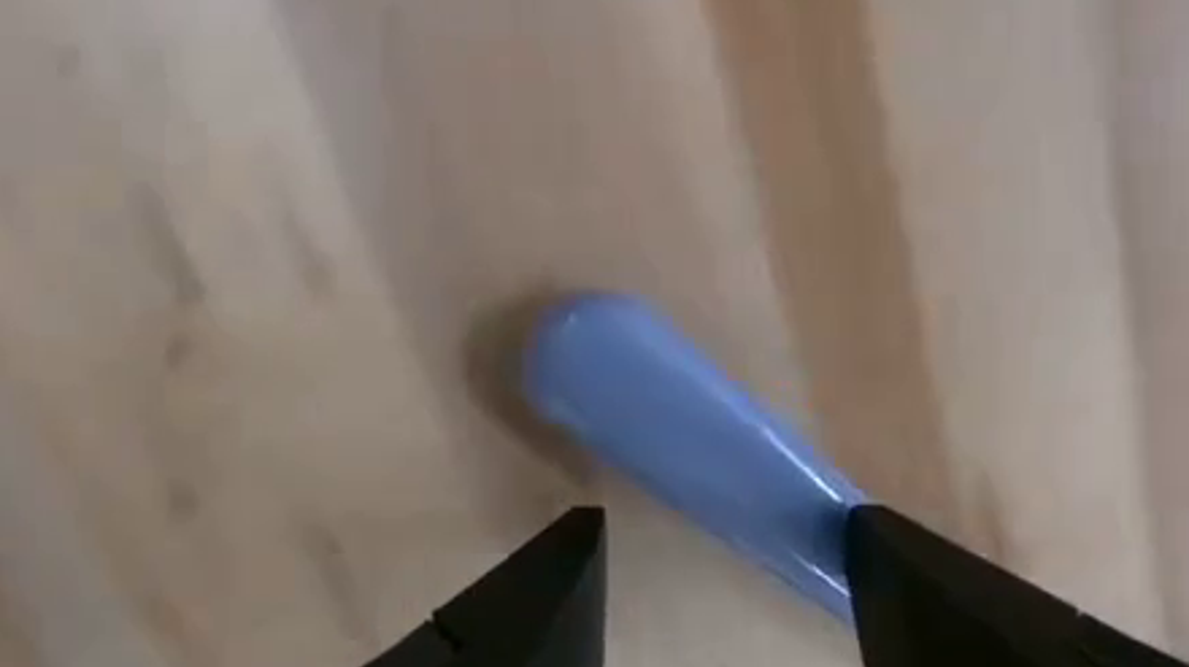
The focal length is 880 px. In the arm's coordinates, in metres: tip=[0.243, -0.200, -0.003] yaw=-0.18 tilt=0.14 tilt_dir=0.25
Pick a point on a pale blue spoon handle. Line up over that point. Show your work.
Pale blue spoon handle: at (625, 382)
Spot straight below the gripper: (727, 516)
Error right in the image: about -0.014 m
Error up in the image: about 0.020 m
Image right, in the arm's axes = (cos(yaw), sin(yaw)) = (cos(-0.18), sin(-0.18)) = (0.984, -0.179)
Image up, in the arm's axes = (-sin(yaw), cos(yaw)) = (0.179, 0.984)
Move = error right * image right + error up * image up = -0.014 * (0.984, -0.179) + 0.020 * (0.179, 0.984) = (-0.010, 0.022) m
Target = tip + move = (0.243, -0.200) + (-0.010, 0.022) = (0.233, -0.178) m
Distance to move = sqrt((-0.010)^2 + 0.022^2) = 0.024 m
Lined up before moving (within 0.02 m)? 0.024 >= 0.02, so no
